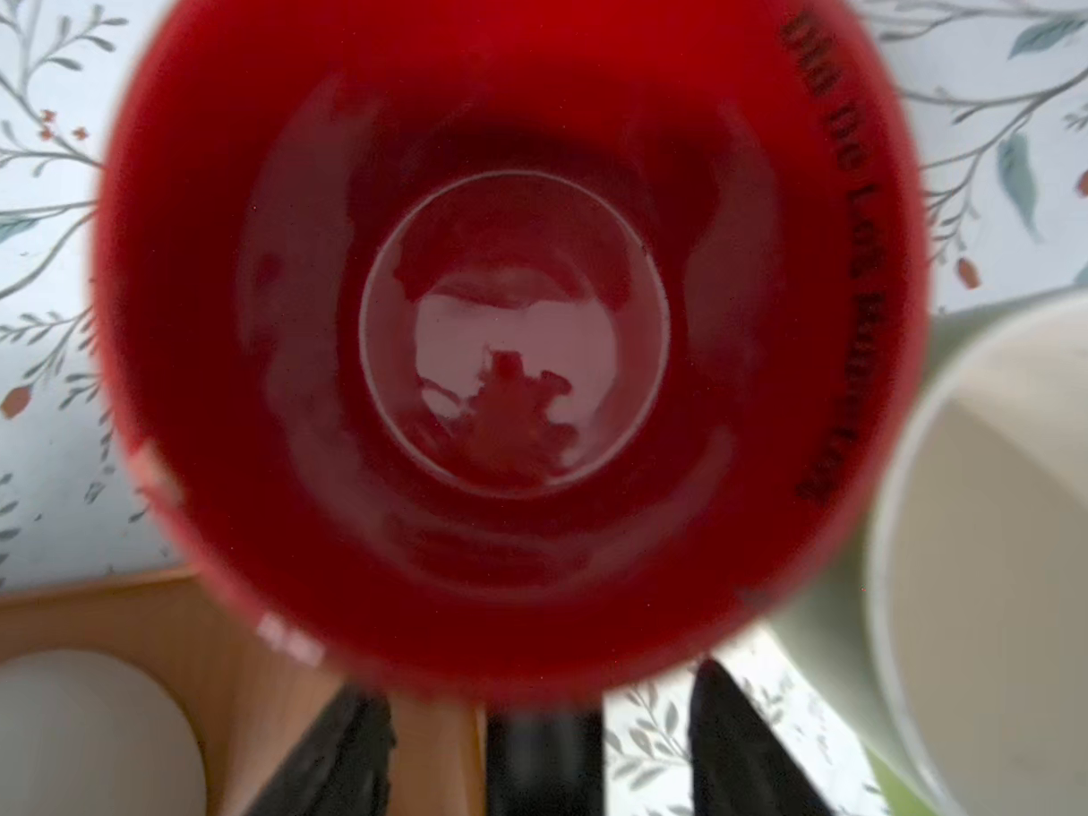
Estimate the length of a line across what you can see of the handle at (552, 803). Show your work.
Physical span ~ 1.6 cm
Edge pixels: (487, 805), (604, 803)
Apparent span = sqrt((604 - 487)**2 + (805 - 803)**2) = 117 px
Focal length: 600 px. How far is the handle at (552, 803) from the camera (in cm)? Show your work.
Distance = focal length * physical span / apparent span = 600 * 1.6 / 117 = 8.2 cm
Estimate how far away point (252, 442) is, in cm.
9.1
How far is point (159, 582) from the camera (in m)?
0.17
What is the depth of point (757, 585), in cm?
7.4
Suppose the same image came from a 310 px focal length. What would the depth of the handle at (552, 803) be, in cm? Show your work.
Distance = focal length * physical span / apparent span = 310 * 1.6 / 117 = 4.2 cm
